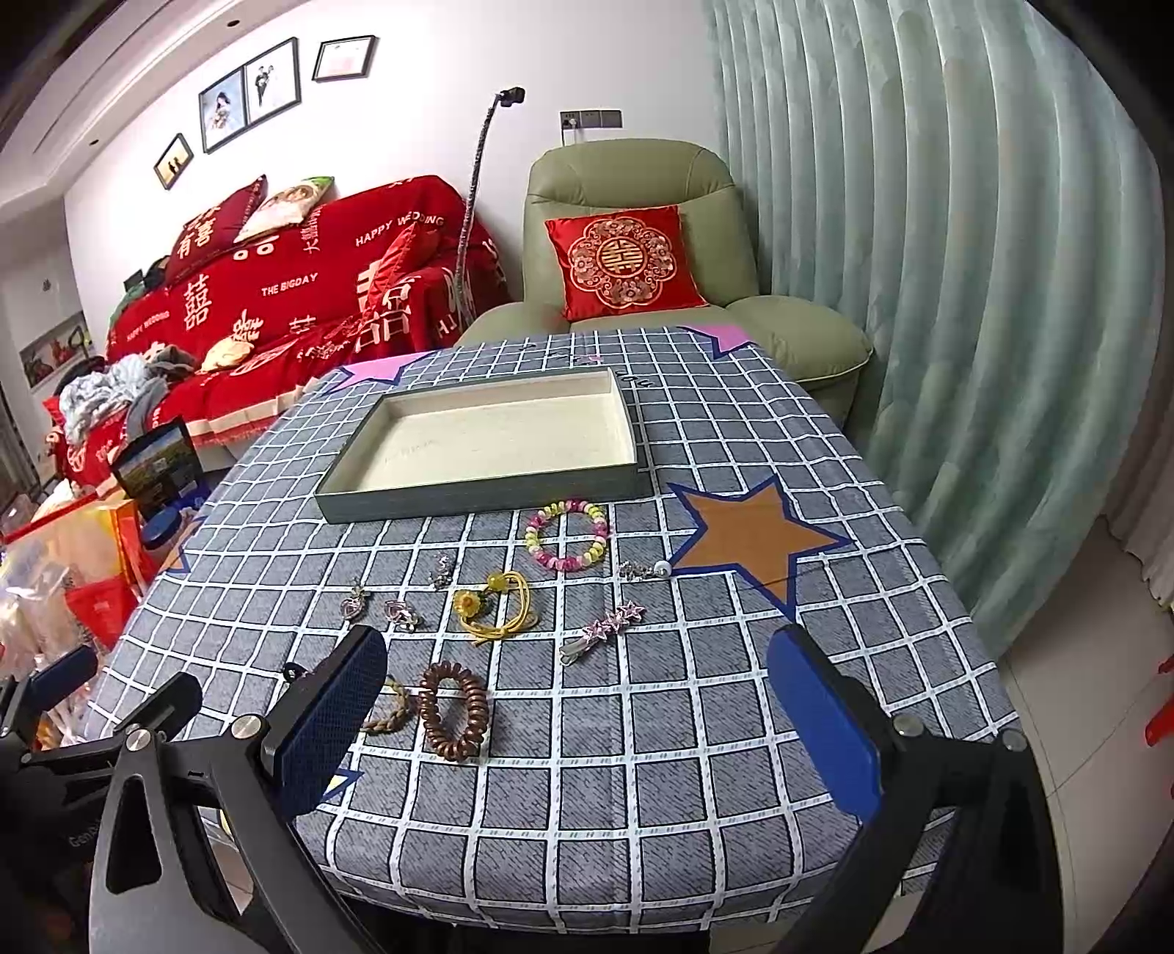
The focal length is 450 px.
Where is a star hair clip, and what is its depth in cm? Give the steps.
Position in the image: (625, 614)
Endpoints: (560, 656), (641, 606)
Apparent size = √((641 - 560)² + (656 - 606)²) = 95 px
Actual size ≈ 6.1 cm
Depth = focal length × actual size / apparent size = 450 × 6.1 / 95 = 28.9 cm
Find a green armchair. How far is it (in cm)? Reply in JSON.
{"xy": [821, 349], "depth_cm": 85.5}
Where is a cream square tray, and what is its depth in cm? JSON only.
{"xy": [536, 439], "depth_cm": 46.0}
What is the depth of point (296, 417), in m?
0.599
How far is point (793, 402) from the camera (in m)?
0.491
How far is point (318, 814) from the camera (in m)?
0.178
